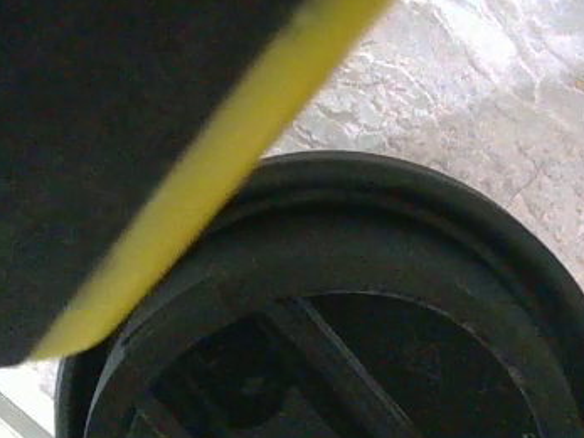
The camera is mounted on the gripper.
camera-to-surface at [371, 204] distance: 0.096 m
Euclidean distance the black lid at [337, 411] to the surface at [423, 66]: 0.139 m
the surface at [431, 278] ↔ the surface at [539, 61] distance: 0.138 m
the black lid at [337, 411] z distance from camera: 0.086 m
distance from the surface at [371, 204] to the surface at [350, 260]: 0.014 m
camera depth of the surface at [539, 61]: 0.199 m
